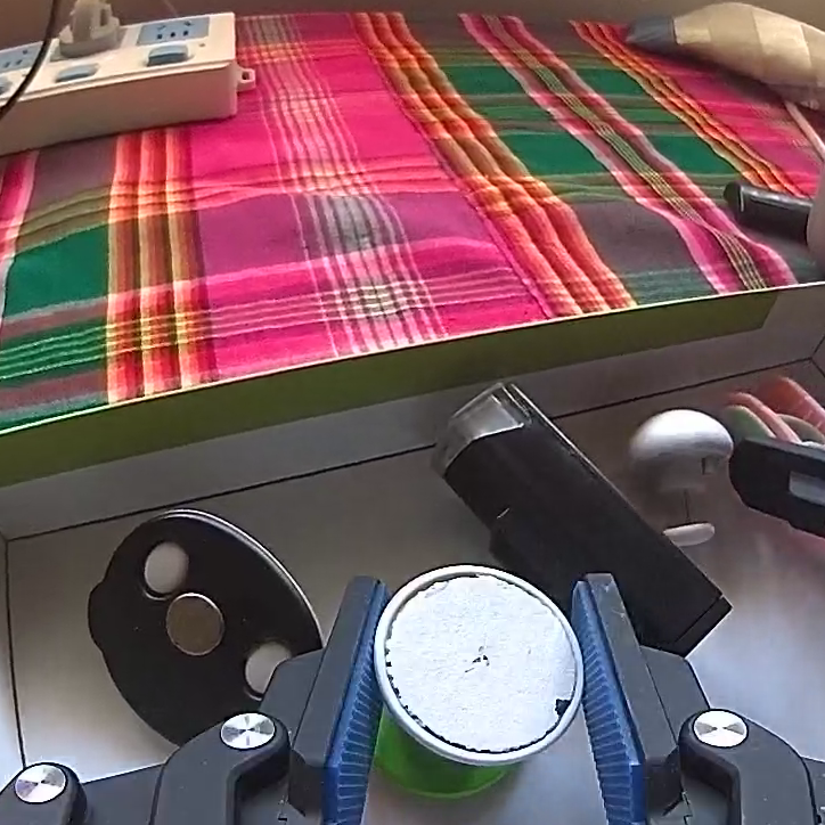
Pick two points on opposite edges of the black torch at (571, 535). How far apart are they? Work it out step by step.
Physical size ≈ 6.5 cm
Edge pixels: (452, 416), (689, 652)
Size in the image = sqrt((689 - 452)^2 + (652 - 416)^2) = 334 px
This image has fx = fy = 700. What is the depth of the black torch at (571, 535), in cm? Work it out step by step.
Depth = focal length * physical size / size in the image = 700 * 6.5 / 334 = 13.6 cm
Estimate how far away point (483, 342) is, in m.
0.15
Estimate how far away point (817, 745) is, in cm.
13.1
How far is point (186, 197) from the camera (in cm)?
22.0
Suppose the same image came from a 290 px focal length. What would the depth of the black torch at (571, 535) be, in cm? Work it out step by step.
Depth = focal length * physical size / size in the image = 290 * 6.5 / 334 = 5.6 cm
